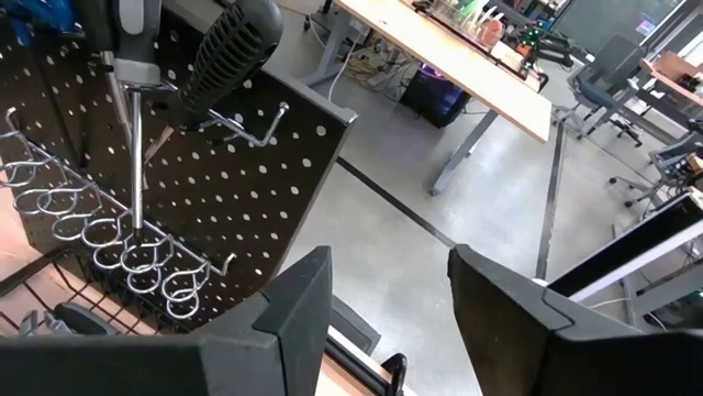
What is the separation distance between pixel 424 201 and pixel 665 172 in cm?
270.3

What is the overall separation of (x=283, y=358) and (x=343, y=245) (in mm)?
1761

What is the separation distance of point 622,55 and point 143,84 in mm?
4911

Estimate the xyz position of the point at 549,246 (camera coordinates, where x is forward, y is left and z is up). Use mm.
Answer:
(2566, -1394, -350)

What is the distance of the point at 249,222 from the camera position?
26.9cm

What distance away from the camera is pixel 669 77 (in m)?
3.76

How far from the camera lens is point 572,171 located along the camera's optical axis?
12.184 feet

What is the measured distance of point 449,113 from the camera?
303.3cm

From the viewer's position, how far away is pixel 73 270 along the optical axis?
0.45 metres

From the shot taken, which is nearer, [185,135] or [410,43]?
[185,135]

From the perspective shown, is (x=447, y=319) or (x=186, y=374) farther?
(x=447, y=319)

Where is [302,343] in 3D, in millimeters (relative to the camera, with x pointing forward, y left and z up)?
(71, 11, -29)

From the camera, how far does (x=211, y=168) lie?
0.25 m

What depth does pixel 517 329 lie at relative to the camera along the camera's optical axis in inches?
2.65

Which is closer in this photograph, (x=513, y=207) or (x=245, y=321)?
(x=245, y=321)

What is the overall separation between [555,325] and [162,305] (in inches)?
17.56

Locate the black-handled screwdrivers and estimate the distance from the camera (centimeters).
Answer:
(229, 50), 16.0 centimeters

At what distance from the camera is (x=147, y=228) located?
322 millimetres
